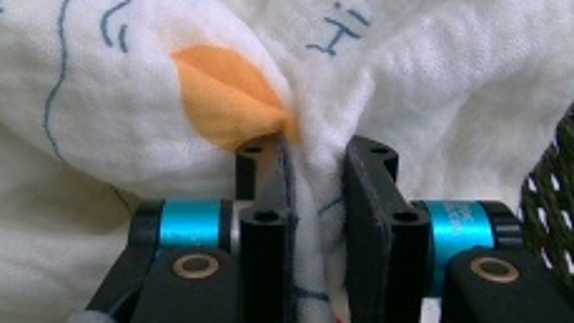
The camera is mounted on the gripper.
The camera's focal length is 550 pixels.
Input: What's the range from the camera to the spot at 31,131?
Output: About 9.2cm
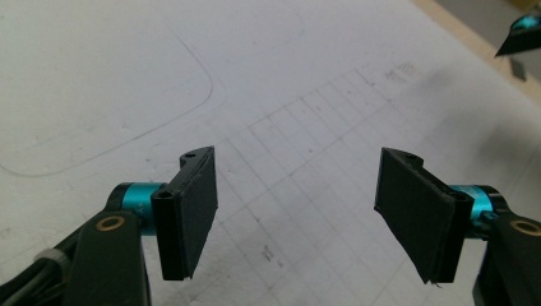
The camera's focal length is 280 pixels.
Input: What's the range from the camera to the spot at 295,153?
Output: About 20.9cm
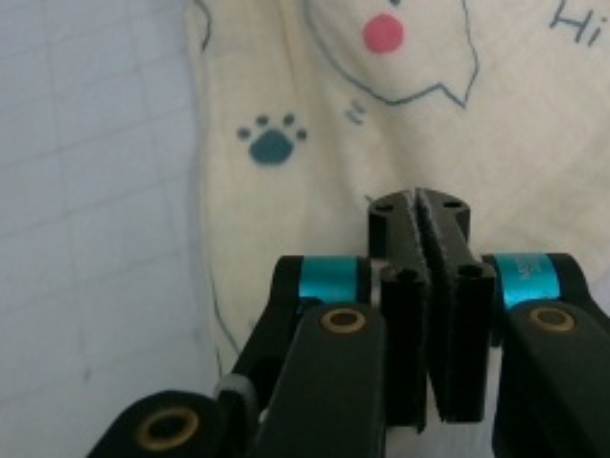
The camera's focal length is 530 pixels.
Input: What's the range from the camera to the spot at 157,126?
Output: About 13.9cm
